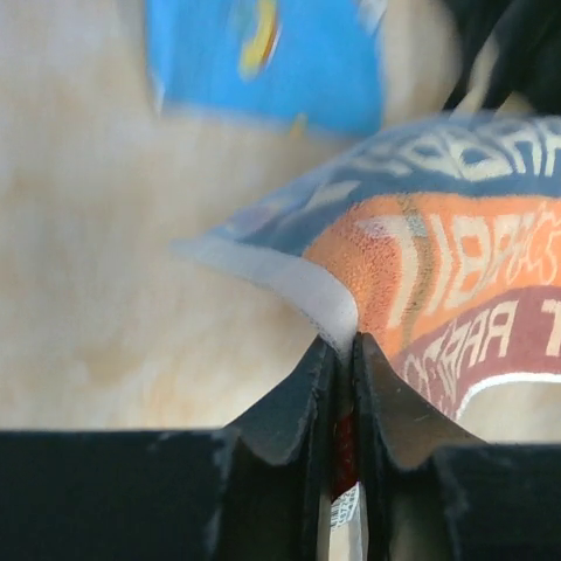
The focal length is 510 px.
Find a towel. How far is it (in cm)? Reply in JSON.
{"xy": [496, 240], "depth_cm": 23.8}
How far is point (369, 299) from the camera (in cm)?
15.6
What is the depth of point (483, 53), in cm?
37.1
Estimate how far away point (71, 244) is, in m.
0.295
